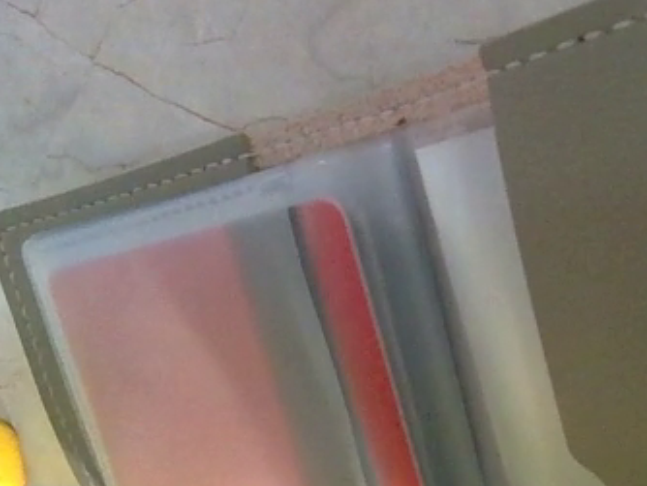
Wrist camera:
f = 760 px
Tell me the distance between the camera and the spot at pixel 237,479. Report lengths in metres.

Roughly 0.107 metres.

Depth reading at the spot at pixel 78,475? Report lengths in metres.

Roughly 0.151 metres.

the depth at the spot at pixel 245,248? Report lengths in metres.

Roughly 0.097 metres.

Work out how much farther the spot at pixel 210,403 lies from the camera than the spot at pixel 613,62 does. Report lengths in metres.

Roughly 0.036 metres.

